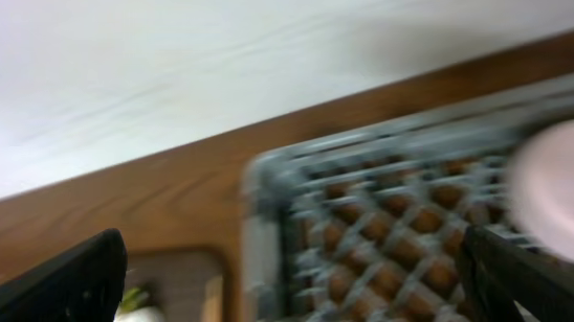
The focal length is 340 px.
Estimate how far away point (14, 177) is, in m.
0.652
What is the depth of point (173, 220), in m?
0.518
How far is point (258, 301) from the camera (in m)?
0.308
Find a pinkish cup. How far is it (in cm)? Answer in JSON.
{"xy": [572, 191], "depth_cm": 24.6}
